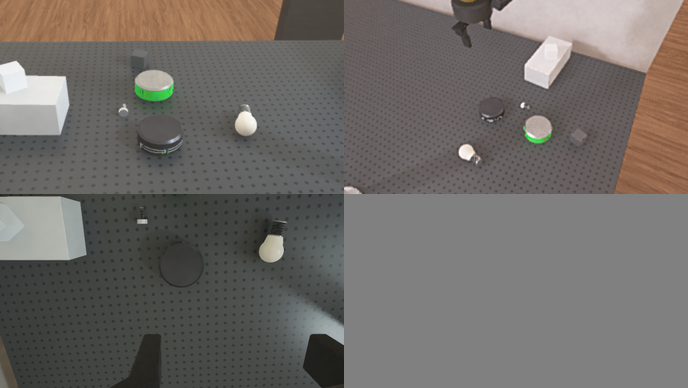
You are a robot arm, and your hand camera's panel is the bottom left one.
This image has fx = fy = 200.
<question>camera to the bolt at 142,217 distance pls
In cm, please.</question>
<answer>37.7</answer>
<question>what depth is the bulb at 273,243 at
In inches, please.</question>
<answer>14.3</answer>
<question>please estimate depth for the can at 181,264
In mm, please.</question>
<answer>379</answer>
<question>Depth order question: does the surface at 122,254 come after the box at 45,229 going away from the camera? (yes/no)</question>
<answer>yes</answer>
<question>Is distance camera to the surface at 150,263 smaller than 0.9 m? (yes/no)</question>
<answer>yes</answer>
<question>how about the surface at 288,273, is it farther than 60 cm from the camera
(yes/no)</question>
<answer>no</answer>
